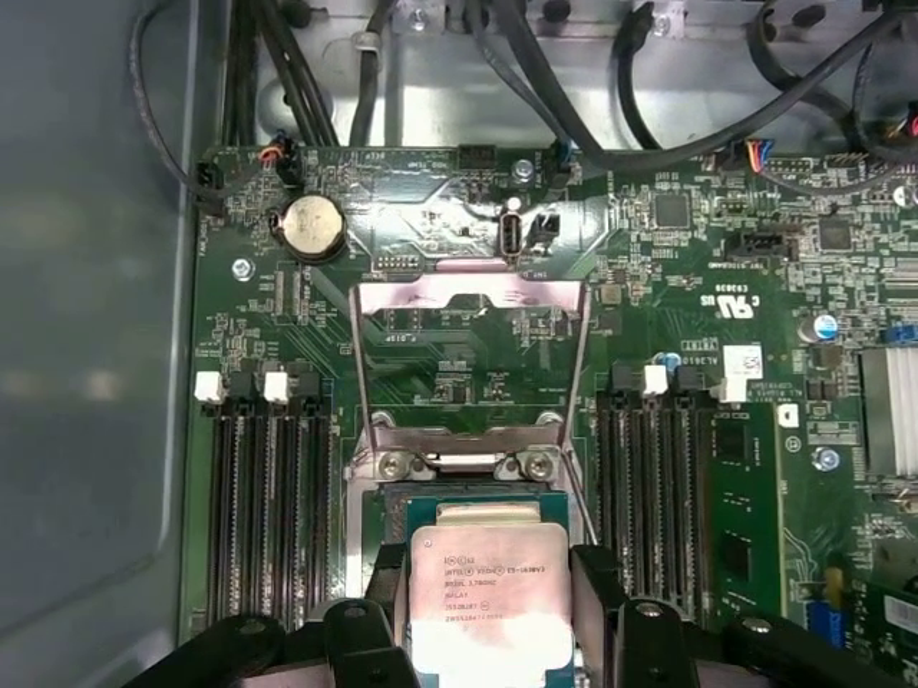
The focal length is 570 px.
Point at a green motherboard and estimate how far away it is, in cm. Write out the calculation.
Pixel: (674, 285)
Endpoints: (226, 386), (863, 420)
Apparent span = √((863 - 226)² + (420 - 386)²) = 638 px
Actual span ≈ 20.9 cm
Distance from the camera = focal length × actual span / apparent span = 570 × 20.9 / 638 = 18.7 cm
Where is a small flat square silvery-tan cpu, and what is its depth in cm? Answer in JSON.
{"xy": [488, 594], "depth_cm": 15.2}
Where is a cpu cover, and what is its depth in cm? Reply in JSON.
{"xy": [469, 291], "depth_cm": 14.1}
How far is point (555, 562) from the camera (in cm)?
15.2
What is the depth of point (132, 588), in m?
0.156
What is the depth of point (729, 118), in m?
0.215
